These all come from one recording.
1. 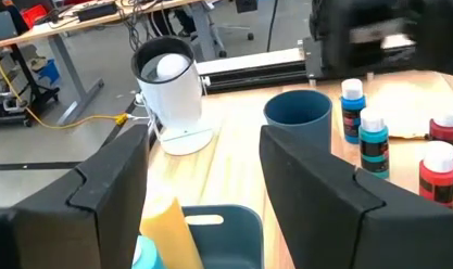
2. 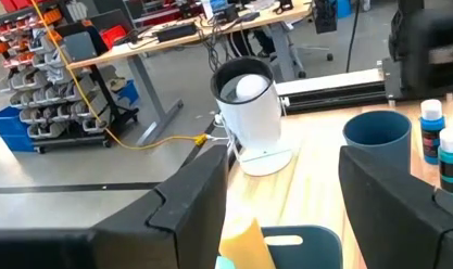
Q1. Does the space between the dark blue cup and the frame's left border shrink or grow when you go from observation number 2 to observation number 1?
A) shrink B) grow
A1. A

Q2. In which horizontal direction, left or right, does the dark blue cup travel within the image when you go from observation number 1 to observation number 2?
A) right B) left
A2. A

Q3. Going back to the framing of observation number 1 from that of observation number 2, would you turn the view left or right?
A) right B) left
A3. A

